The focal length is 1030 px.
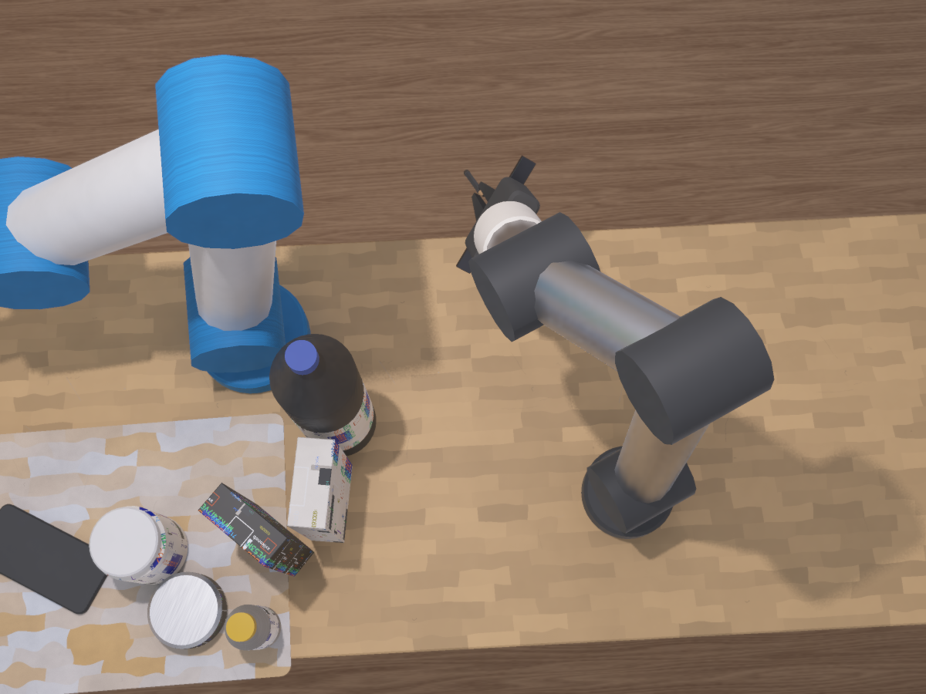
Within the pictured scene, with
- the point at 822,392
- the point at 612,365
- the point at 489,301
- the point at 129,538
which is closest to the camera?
the point at 612,365

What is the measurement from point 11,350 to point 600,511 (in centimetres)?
75.3

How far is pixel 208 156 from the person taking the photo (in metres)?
0.764

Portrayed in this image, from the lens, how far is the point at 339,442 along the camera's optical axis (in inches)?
45.88

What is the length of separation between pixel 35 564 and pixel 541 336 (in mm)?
661

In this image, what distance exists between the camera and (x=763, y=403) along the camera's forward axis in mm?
1268

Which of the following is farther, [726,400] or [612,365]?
[612,365]

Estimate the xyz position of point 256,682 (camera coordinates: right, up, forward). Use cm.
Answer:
(-39.2, -63.6, 195.9)

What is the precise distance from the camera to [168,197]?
780mm

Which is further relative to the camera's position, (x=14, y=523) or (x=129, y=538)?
(x=14, y=523)

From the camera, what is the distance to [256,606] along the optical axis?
1.130 m

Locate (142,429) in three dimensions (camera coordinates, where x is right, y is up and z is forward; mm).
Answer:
(-392, -100, 1262)

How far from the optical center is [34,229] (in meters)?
0.931

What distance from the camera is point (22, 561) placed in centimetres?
121.2

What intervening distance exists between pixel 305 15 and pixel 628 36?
0.734m

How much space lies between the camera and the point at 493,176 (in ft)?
7.339

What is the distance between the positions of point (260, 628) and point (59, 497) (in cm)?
31.9
